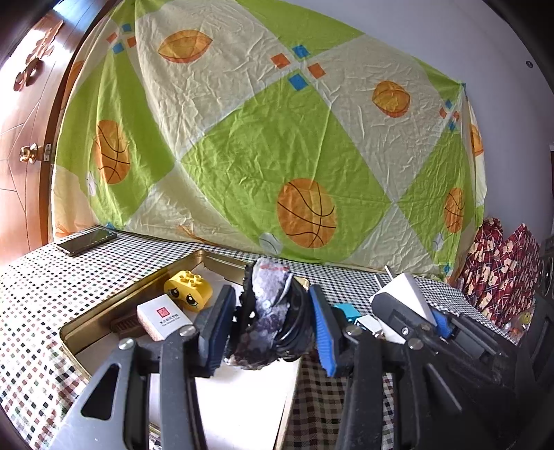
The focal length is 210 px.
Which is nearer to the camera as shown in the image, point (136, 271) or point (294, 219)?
point (136, 271)

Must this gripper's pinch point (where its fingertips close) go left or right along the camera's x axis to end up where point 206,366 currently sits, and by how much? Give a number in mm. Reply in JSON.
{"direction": "left", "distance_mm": 23}

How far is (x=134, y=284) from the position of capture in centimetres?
20.6

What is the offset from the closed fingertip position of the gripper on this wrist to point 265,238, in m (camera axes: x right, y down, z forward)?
(-0.013, -0.031, 0.381)

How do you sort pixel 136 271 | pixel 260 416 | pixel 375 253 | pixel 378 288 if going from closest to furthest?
pixel 260 416, pixel 136 271, pixel 378 288, pixel 375 253

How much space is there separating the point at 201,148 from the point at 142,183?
0.565 ft

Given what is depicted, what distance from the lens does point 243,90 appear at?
0.390 meters

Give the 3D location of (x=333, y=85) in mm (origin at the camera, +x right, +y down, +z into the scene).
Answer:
(155, -371, 406)

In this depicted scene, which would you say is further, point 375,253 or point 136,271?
point 375,253

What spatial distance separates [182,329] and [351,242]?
0.507m

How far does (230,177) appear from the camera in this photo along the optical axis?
0.449 m

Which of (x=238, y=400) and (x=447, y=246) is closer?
(x=238, y=400)

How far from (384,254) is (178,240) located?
1.830ft

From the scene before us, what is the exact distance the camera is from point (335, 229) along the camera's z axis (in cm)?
50.4

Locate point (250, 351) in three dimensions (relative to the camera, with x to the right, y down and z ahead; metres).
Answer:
(-0.011, 0.059, 0.098)

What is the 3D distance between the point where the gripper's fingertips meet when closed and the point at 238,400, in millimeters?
116

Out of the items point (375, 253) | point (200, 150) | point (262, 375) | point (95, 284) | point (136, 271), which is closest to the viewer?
point (262, 375)

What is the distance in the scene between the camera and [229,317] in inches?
4.01

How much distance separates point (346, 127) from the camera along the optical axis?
438 mm

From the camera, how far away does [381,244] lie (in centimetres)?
53.2

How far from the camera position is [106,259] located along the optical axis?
0.323 meters

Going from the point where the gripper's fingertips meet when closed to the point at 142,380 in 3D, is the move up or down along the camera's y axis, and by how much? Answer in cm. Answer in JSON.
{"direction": "down", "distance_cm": 2.1}

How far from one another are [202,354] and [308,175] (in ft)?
1.470

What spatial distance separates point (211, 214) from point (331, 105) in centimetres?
39.3

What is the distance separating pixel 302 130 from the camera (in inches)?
16.98

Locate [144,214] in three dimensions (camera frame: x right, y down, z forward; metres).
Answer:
(-0.311, -0.054, 0.452)

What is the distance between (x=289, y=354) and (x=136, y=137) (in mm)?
536
